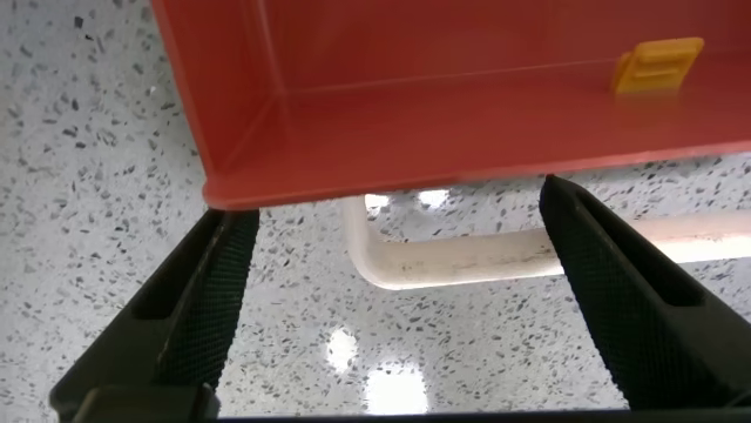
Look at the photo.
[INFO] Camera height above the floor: 5.0 in.
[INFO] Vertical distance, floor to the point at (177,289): 2.6 in.
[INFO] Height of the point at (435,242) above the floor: 0.0 in.
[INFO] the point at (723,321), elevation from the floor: 3.2 in.
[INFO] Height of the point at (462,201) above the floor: 0.0 in.
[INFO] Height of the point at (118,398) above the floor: 3.6 in.
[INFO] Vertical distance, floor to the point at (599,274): 2.4 in.
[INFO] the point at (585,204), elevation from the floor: 1.7 in.
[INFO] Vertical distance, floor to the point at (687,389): 3.5 in.
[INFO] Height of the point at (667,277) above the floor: 2.8 in.
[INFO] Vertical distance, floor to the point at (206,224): 1.9 in.
